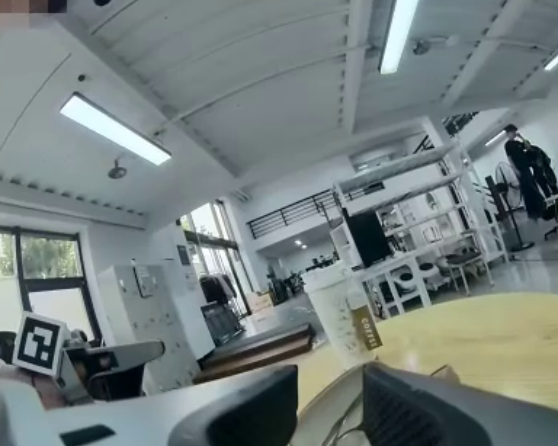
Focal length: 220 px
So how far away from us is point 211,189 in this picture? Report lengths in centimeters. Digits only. 363
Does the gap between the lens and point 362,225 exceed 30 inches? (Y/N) Y.
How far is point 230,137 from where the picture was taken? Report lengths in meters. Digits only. 2.92
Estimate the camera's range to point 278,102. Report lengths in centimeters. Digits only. 257
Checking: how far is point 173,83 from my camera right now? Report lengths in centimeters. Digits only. 189
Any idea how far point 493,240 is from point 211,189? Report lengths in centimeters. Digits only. 452
